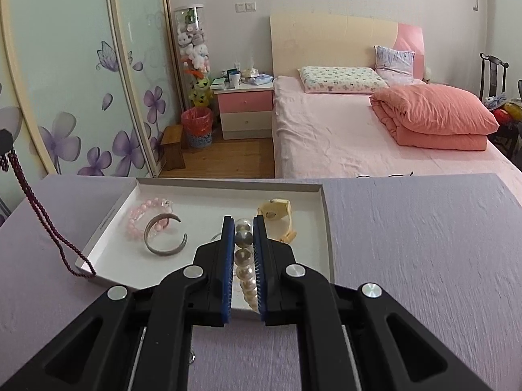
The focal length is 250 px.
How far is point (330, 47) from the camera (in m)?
1.876
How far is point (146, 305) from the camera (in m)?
0.062
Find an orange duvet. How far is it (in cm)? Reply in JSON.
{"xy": [425, 115], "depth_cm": 92.2}
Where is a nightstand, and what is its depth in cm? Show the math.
Position in the image: (245, 108)
Edges: (243, 83), (246, 138)
Apparent span = √((246 − 243)² + (138 − 83)²) = 55 px
Physical span ≈ 46.6 cm
Distance from the camera = focal length × physical span ÷ apparent span = 250 × 46.6 ÷ 55 = 211.8 cm
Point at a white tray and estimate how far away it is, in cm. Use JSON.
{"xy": [203, 204], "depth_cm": 39.4}
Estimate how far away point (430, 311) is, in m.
0.189
